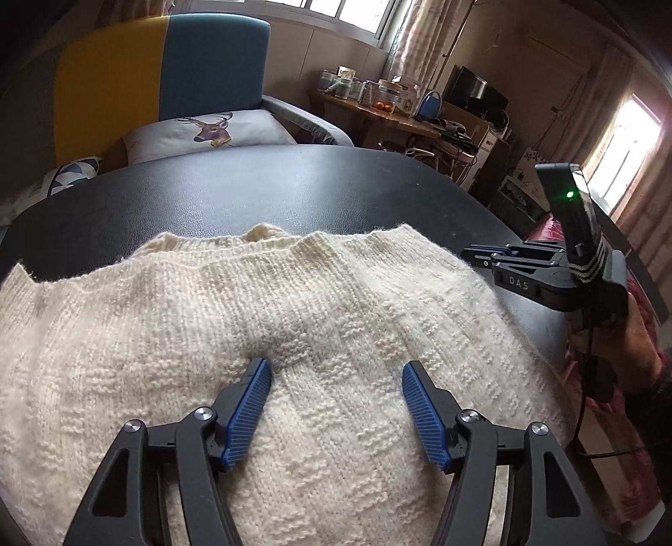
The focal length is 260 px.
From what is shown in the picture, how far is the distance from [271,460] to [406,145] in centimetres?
140.6

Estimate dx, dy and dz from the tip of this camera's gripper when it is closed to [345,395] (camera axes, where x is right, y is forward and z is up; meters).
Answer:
(0.005, -0.009, -0.015)

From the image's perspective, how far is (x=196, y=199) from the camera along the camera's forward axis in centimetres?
23.6

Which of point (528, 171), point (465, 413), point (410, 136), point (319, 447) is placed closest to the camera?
point (465, 413)

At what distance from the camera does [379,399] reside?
0.399 ft

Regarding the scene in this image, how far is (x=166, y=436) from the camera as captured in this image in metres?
0.064

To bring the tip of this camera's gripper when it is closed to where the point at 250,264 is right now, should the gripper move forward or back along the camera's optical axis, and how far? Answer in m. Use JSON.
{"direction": "forward", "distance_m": 0.036}

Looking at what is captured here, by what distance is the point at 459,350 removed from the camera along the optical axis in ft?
0.515

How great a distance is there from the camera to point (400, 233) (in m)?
0.248

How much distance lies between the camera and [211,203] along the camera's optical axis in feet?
0.782

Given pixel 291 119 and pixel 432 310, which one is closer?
pixel 432 310

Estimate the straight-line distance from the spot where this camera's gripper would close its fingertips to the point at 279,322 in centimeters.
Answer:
3.6

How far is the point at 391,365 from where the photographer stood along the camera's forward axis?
13.6 centimetres

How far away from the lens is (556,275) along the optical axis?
13.1 centimetres

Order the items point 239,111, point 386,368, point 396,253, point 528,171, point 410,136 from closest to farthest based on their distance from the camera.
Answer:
point 386,368
point 396,253
point 239,111
point 410,136
point 528,171

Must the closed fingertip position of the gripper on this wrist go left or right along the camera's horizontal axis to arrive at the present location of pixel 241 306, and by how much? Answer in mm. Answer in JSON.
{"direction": "left", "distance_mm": 53}

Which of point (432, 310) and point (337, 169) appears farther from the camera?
point (337, 169)

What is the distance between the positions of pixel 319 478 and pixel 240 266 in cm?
13.3

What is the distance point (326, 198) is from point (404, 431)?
0.271 metres

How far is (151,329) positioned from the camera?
11.1 centimetres

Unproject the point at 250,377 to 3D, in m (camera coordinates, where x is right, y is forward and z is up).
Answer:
(-0.035, 0.100, -0.035)

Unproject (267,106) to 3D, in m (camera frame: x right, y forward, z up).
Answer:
(-0.238, 0.709, 0.661)

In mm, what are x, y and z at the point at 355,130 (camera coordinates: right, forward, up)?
(111, 1209, 897)

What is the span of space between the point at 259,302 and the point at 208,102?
85.9cm

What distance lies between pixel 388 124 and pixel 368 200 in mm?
775

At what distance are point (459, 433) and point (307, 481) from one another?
0.210ft

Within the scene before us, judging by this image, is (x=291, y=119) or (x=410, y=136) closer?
(x=291, y=119)
